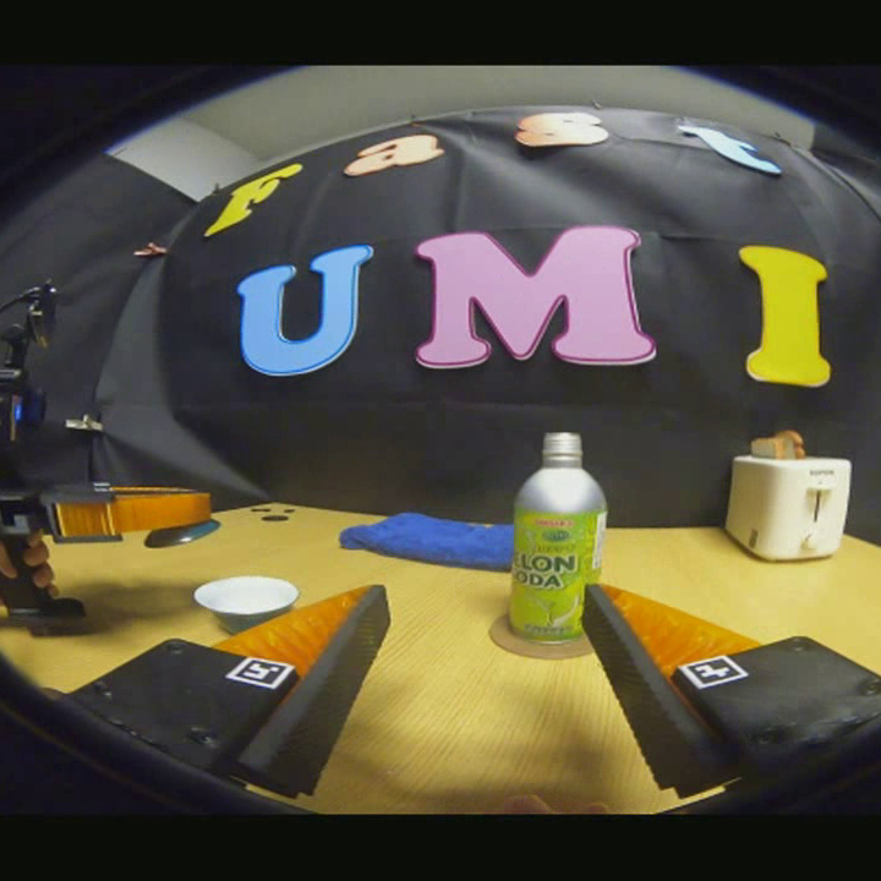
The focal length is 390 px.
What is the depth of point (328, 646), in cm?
9.5
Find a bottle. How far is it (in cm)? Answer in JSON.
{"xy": [558, 551], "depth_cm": 24.0}
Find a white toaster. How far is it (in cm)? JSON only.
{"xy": [788, 505], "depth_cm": 35.9}
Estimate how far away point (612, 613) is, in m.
0.12
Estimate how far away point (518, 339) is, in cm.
56.3
